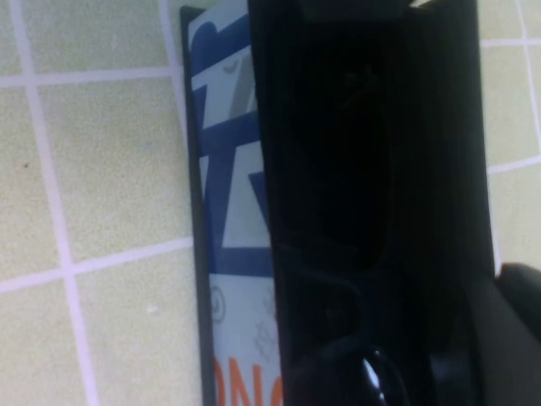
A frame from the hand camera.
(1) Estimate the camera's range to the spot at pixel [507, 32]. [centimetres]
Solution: Estimated at 24.6 centimetres.
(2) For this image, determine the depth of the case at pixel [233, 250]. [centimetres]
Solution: I'd say 15.1 centimetres.
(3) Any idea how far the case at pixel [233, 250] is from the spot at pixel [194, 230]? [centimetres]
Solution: The distance is about 2.7 centimetres.
